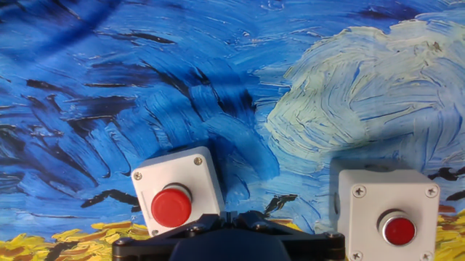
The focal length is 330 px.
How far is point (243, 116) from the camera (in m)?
0.354
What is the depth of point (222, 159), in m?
0.364
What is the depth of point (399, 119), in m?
0.346
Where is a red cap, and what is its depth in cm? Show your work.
Position in the image: (171, 207)
Endpoints: (151, 208), (191, 208)
Apparent span = 191 - 151 = 40 px
Actual span ≈ 3.3 cm
Distance = focal length * actual span / apparent span = 330 * 3.3 / 40 = 27.2 cm
